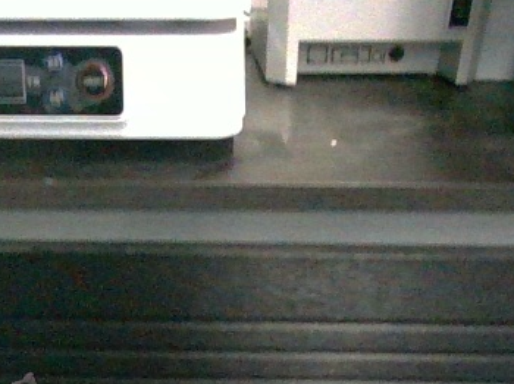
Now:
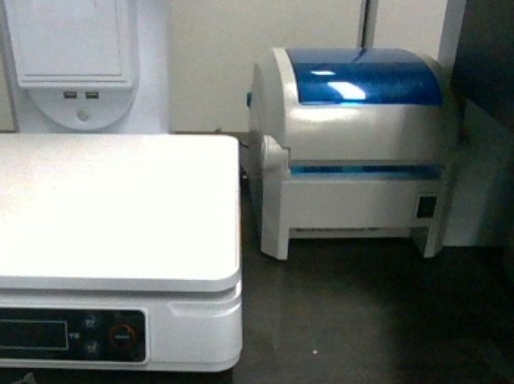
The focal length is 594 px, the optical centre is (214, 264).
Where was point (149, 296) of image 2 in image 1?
[126, 28]
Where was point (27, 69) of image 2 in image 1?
out of view
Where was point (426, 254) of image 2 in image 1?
[458, 79]
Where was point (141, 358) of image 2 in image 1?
[118, 111]
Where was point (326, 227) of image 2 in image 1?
[342, 43]
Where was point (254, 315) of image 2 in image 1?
[260, 120]
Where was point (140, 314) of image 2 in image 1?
[116, 51]
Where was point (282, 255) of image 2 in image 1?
[291, 78]
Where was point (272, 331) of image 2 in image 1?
[280, 133]
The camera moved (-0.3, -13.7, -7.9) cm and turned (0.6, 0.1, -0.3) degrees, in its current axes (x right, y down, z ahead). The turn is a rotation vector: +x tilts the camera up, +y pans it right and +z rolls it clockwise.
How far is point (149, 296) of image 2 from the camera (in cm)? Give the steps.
Match in image 1: (126, 28)
Lens distortion: small
Corrected for the turn = (126, 28) rotated by (-0.6, -0.1, 0.3) degrees = (127, 35)
Shift in y = 35 - 296 = -261 px
Pixels from centre = 35 - 264 = -229 px
Depth = (focal length × move down - pixels from centre × move ahead) / shift = (594 × (-13.7) - (-229) × (-7.9)) / (-261) = (-8137.8 - 1809.1) / (-261) = -9946.9 / (-261) = 38.1 cm
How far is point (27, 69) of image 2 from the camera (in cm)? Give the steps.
Match in image 1: out of view, so can't triangulate
Depth ≈ 62.0 cm
